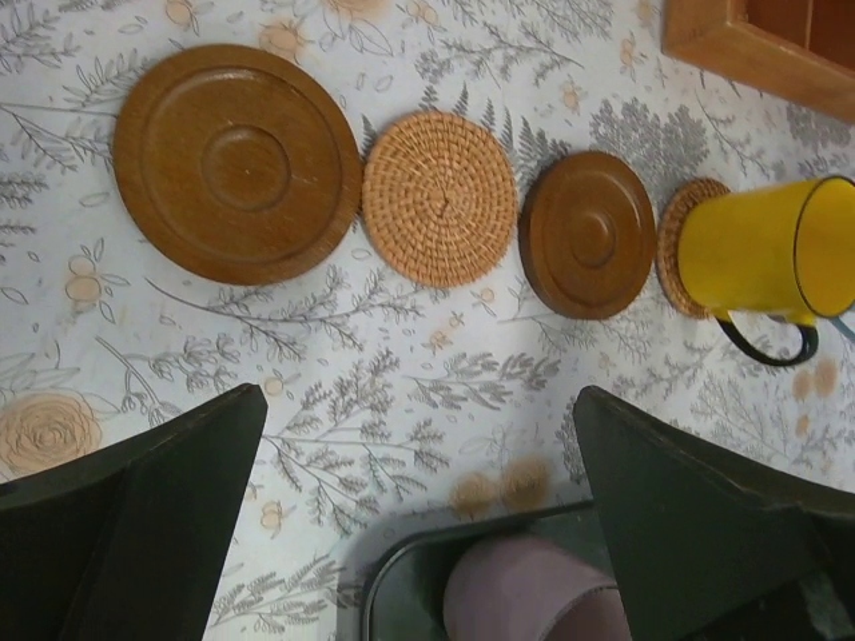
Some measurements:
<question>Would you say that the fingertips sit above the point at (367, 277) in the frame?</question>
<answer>no</answer>
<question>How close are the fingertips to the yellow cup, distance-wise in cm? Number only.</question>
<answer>27.1</answer>
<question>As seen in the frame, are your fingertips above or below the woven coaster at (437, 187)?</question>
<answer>below</answer>
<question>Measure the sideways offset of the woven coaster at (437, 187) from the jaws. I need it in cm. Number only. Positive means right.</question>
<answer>0.8</answer>
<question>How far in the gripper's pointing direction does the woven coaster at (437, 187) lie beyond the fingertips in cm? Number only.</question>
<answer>16.2</answer>
